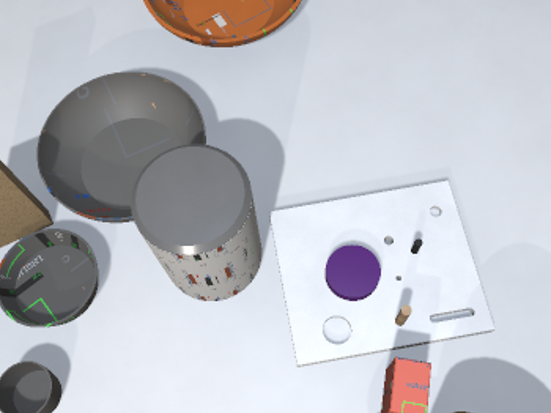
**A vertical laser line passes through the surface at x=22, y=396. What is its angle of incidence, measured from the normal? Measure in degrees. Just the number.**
2

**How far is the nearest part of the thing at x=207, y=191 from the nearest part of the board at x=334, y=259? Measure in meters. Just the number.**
0.010

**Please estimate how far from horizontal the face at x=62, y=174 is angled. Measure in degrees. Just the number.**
51

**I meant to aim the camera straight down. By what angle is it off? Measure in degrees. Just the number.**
24

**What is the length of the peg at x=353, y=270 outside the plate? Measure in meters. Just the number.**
0.009

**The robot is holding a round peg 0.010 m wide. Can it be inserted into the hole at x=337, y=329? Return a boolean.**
True

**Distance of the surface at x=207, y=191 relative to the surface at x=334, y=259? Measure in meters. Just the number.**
0.122

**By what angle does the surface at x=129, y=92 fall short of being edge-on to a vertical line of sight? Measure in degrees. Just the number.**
34

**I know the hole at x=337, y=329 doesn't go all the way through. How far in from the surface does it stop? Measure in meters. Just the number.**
0.005

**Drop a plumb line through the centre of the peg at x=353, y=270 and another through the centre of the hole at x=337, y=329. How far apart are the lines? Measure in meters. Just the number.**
0.043

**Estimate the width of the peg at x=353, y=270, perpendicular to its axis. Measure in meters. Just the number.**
0.040

